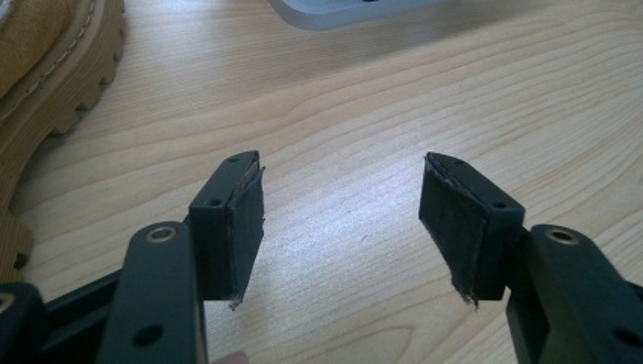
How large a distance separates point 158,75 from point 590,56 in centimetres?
31.7

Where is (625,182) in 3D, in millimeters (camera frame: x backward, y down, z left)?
(-196, 0, -182)

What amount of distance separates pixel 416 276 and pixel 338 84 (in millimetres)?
119

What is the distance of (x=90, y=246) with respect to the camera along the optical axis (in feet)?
0.43

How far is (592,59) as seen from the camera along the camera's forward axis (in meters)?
0.26

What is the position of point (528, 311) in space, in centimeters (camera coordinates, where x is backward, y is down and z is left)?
(-7.0, 2.8, -4.4)

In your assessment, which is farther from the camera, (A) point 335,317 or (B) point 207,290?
(A) point 335,317

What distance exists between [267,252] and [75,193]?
0.288 feet

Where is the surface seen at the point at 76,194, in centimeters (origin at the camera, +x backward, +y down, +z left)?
(-14.2, 0.5, 10.6)

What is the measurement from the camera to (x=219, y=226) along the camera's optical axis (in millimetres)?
77

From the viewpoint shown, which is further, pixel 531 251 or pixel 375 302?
pixel 375 302

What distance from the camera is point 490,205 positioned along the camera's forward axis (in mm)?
76

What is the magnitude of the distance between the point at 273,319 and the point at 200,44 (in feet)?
0.54

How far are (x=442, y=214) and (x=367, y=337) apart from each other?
0.212 feet

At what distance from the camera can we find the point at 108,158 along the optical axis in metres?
0.15

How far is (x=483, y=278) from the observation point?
0.266ft

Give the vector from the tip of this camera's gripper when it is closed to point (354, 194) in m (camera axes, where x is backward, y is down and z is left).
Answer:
(-0.052, 0.004, -0.006)

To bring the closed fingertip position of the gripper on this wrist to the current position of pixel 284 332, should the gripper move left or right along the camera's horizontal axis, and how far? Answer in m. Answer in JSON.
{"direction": "left", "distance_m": 0.024}

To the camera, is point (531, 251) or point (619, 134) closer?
point (531, 251)

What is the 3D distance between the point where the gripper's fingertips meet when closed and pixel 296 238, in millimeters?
48

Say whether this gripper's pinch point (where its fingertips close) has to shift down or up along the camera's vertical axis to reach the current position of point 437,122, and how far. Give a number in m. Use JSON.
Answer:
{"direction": "up", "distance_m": 0.038}

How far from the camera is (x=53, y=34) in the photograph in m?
0.13

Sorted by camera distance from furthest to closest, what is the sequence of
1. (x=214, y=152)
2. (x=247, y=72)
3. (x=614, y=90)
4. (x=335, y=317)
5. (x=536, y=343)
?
1. (x=614, y=90)
2. (x=247, y=72)
3. (x=214, y=152)
4. (x=335, y=317)
5. (x=536, y=343)

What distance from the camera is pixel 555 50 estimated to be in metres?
0.26

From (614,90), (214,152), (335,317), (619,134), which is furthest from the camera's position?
(614,90)

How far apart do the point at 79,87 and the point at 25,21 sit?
0.115 feet

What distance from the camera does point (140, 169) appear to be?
152 mm
